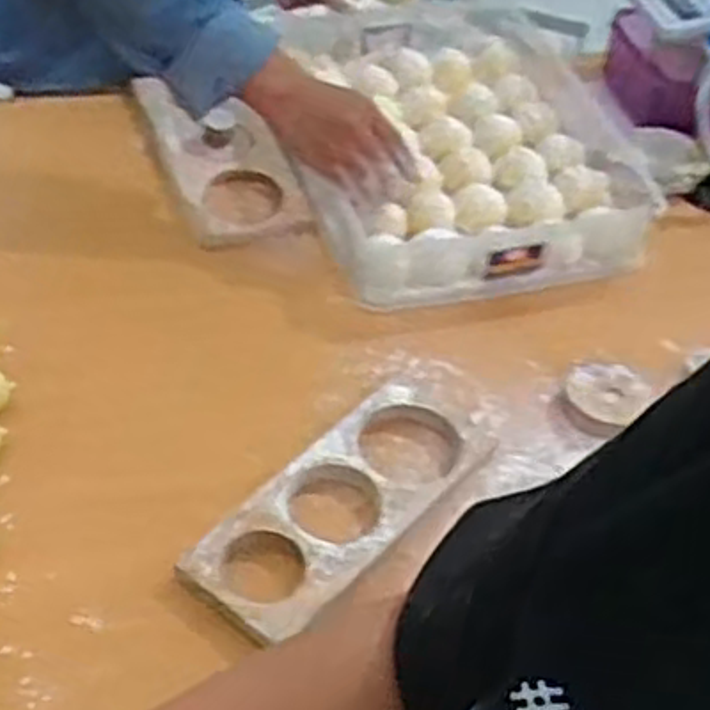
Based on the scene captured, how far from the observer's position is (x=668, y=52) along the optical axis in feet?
3.810

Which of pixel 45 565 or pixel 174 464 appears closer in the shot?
pixel 45 565

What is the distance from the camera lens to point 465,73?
117.3 cm

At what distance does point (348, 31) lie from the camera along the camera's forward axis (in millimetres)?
1151

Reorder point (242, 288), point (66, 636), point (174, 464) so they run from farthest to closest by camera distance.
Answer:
point (242, 288) > point (174, 464) > point (66, 636)

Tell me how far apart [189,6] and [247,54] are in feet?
0.240

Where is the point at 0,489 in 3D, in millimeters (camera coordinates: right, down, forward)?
(-253, 95, 776)

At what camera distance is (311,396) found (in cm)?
87.5

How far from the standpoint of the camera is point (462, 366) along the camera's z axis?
918mm

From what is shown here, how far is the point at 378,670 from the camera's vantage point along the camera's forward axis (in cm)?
43.6

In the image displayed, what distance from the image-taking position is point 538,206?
1.024 m

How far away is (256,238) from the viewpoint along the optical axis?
995mm

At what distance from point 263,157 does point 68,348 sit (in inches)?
11.35

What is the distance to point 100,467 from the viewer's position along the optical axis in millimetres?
809

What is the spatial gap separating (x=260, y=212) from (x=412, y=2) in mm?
893

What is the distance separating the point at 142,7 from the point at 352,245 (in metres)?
0.269

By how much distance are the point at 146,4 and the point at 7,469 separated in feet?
1.375

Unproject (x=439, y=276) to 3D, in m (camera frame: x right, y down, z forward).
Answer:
(0.071, -0.066, 0.961)

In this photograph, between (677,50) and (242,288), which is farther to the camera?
(677,50)

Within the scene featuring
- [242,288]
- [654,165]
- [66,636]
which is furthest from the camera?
[654,165]

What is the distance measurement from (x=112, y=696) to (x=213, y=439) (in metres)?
0.228

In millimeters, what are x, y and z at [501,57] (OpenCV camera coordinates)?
(150, -306, 1205)

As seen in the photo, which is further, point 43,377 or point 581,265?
point 581,265
